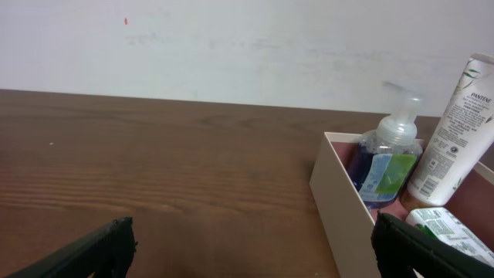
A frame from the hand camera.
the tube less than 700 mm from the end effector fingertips Yes.
